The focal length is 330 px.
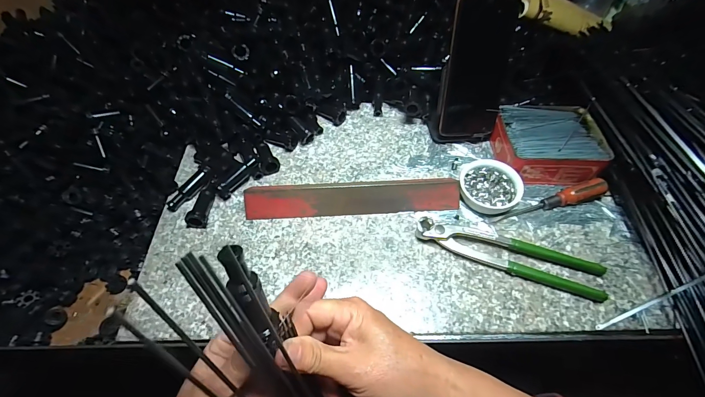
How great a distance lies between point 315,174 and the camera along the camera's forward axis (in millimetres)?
446

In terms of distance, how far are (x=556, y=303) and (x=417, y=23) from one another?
44.0 cm

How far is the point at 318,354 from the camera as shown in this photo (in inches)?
8.62

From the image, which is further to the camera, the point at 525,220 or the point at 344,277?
the point at 525,220

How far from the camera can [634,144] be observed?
380 mm

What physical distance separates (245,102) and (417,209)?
27.8 centimetres

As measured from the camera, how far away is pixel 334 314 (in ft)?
0.790

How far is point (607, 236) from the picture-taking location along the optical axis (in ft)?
1.277

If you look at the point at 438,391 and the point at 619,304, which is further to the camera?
the point at 619,304

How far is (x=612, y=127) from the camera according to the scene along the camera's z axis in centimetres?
40.0

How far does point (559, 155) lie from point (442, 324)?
0.852ft

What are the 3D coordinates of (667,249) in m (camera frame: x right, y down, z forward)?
(0.334, 0.054, 0.350)

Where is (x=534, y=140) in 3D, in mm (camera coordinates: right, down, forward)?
(235, -74, 426)

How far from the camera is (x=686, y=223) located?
13.25 inches

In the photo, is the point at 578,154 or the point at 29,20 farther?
the point at 29,20

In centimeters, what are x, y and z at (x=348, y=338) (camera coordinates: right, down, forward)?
(-0.3, 10.0, 23.7)

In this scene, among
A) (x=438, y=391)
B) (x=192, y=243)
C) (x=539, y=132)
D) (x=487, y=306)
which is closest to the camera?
(x=438, y=391)

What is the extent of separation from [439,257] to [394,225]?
0.208ft

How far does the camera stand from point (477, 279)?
35.9 cm

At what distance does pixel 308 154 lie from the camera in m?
0.467

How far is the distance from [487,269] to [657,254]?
18.4 cm

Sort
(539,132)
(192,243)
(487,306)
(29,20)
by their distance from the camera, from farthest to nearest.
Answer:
(29,20)
(539,132)
(192,243)
(487,306)

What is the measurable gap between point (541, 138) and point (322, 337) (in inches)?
14.50
